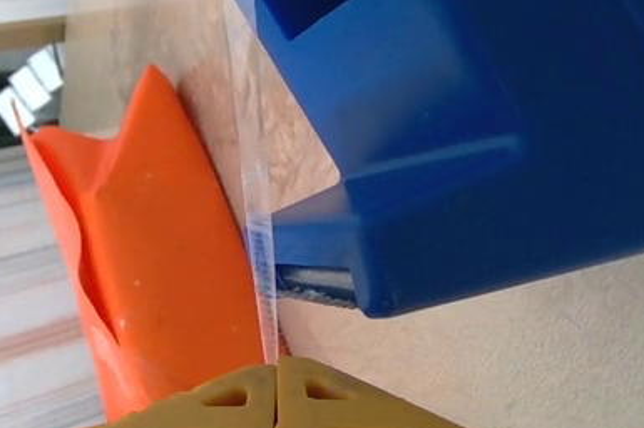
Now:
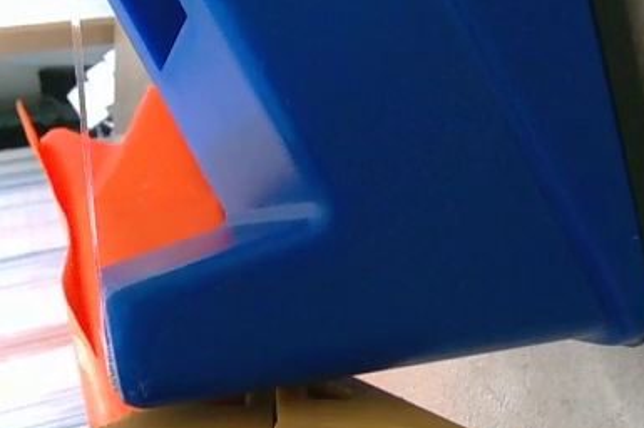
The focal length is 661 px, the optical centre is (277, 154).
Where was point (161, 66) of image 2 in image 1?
[293, 36]
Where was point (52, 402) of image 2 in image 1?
[15, 413]
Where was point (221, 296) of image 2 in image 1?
[447, 216]
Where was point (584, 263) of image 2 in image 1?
out of view
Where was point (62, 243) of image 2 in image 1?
[13, 251]
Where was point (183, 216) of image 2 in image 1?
[188, 203]
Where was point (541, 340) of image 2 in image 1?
out of view
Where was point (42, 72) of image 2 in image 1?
out of view
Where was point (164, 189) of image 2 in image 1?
[167, 178]
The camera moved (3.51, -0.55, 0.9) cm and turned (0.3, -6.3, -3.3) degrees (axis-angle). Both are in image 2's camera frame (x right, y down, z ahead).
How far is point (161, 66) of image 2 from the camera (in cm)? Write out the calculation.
Same point in image 1: (293, 36)
Lens distortion: small
With the camera's turn undone = (293, 36) rotated by (-0.3, 6.3, 3.3) degrees = (373, 42)
Shift in x = 373 − 161 = 212 px
Pixels from centre = 373 − 277 = 96 px
Depth = (focal length × move right − pixels from centre × move ahead) ÷ shift = (661 × 3.51 − 96 × 0.9) ÷ 212 = (2320.11 − 86.4) ÷ 212 = 2233.71 ÷ 212 = 10.5 cm
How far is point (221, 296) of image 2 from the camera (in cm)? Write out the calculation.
Same point in image 1: (447, 216)
Lens distortion: small
With the camera's turn undone = (447, 216) rotated by (-0.3, 6.3, 3.3) degrees = (523, 234)
Shift in x = 523 − 221 = 302 px
Pixels from centre = 523 − 277 = 246 px
Depth = (focal length × move right − pixels from centre × move ahead) ÷ shift = (661 × 3.51 − 246 × 0.9) ÷ 302 = (2320.11 − 221.4) ÷ 302 = 2098.71 ÷ 302 = 6.9 cm
